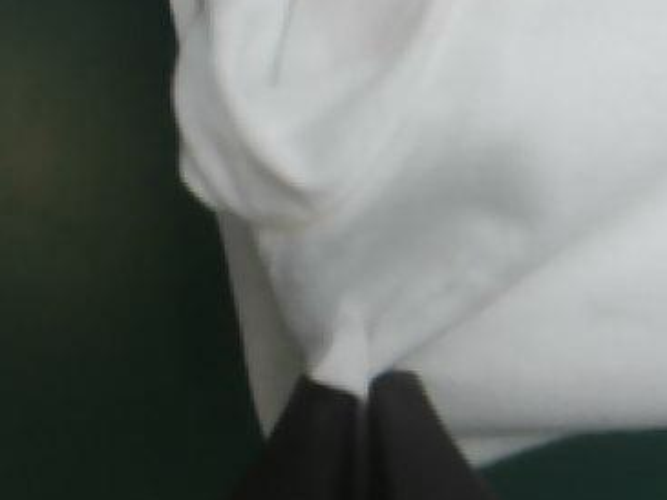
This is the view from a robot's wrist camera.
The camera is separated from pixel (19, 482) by 18.2 centimetres.
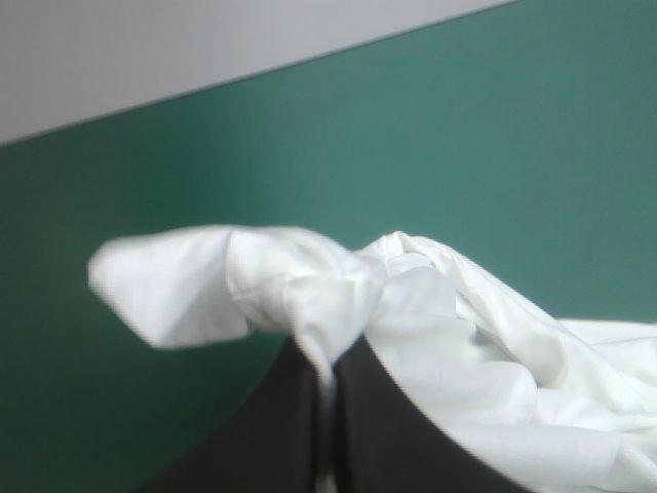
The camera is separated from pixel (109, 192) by 45.8 centimetres.
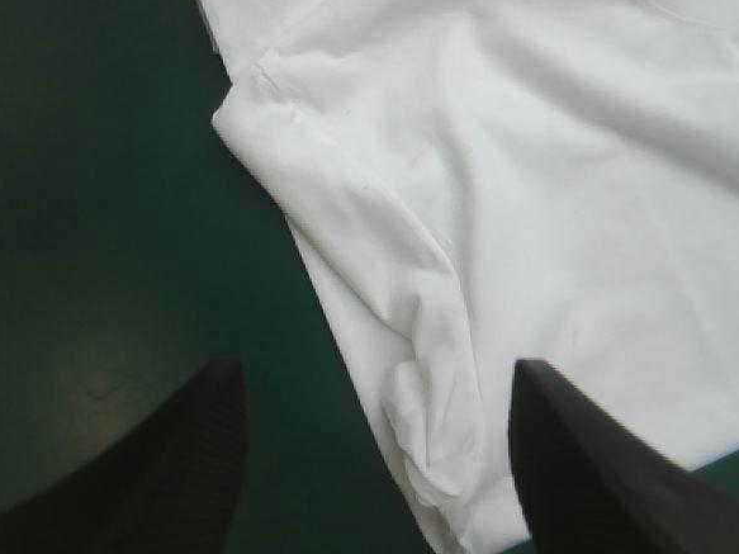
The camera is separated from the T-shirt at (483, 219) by 29.5 centimetres.
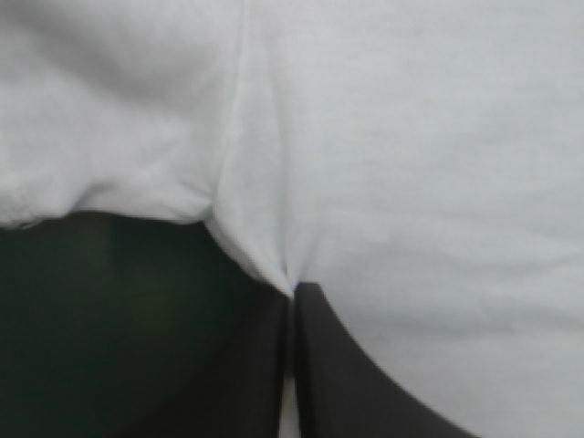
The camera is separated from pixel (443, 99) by 12.0 centimetres.
